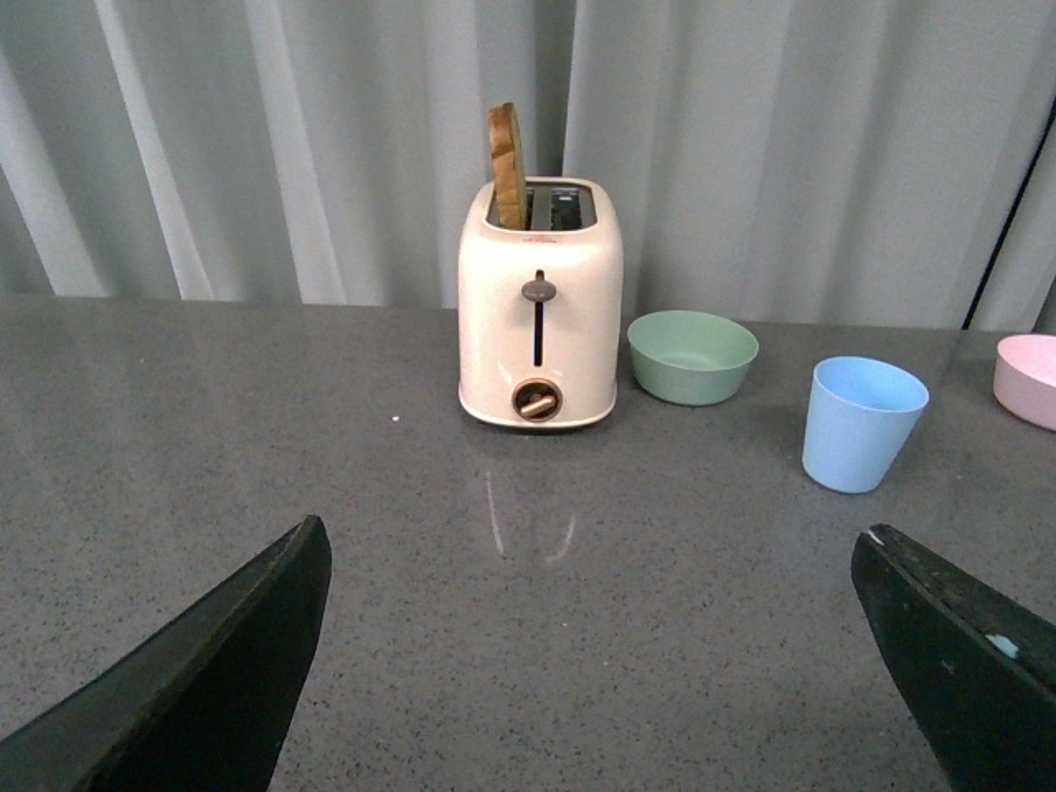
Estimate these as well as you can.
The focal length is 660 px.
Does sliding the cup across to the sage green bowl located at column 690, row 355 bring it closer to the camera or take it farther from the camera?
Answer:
farther
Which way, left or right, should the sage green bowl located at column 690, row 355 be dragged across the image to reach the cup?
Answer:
right
